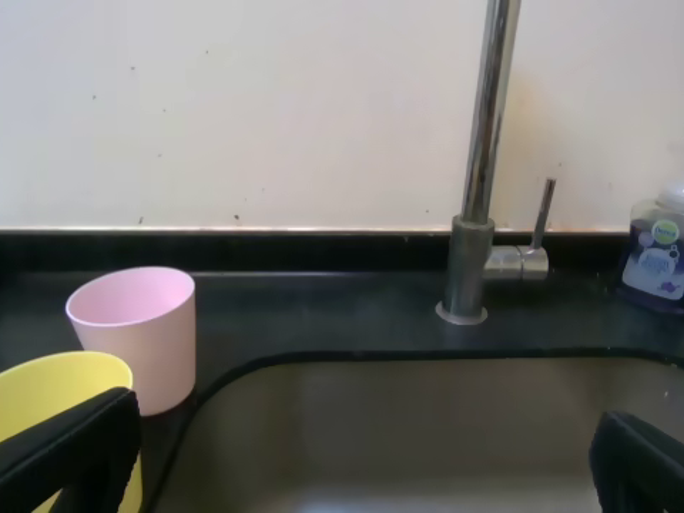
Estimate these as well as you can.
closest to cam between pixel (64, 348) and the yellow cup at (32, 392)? yellow cup at (32, 392)
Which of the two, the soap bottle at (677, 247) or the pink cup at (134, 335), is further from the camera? soap bottle
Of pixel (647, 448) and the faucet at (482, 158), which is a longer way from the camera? faucet at (482, 158)
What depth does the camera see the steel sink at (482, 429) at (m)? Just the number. 0.351
